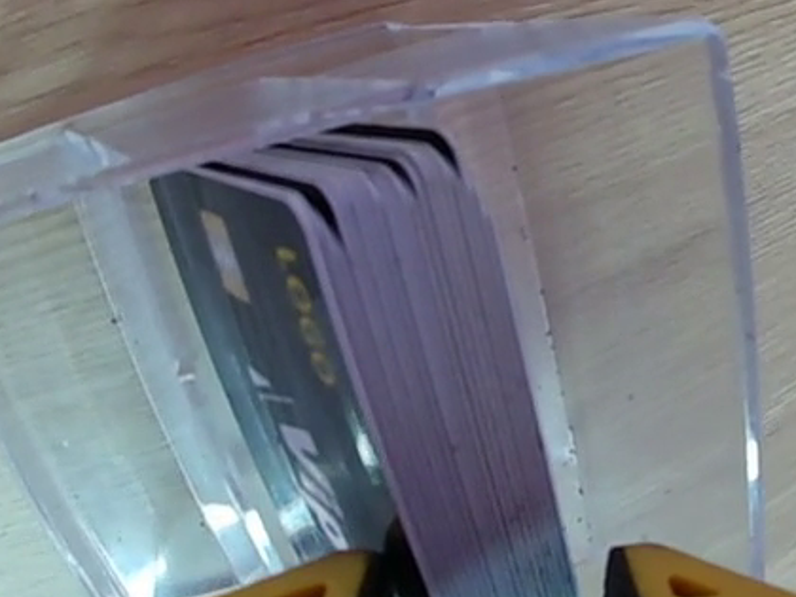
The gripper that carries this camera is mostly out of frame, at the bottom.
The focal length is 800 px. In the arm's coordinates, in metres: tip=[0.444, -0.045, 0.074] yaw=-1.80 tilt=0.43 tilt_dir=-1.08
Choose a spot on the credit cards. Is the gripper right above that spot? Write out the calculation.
Credit cards: at (273, 351)
Going straight down, the gripper lands at: (507, 582)
Offset right in the picture ≈ -0.024 m
Offset up in the picture ≈ 0.027 m
Picture right, in the arm's axes = (cos(yaw), sin(yaw)) = (cos(-1.80), sin(-1.80)) = (-0.227, -0.974)
Picture up, in the arm's axes = (-sin(yaw), cos(yaw)) = (0.974, -0.227)
Move = offset right × picture right + offset up × picture up = -0.024 × (-0.227, -0.974) + 0.027 × (0.974, -0.227) = (0.032, 0.017) m
Target = tip + move = (0.444, -0.045) + (0.032, 0.017) = (0.476, -0.028) m
Distance to move = √(0.032² + 0.017²) = 0.036 m
Lined up (within 0.02 m)? 0.036 ≥ 0.02, so no
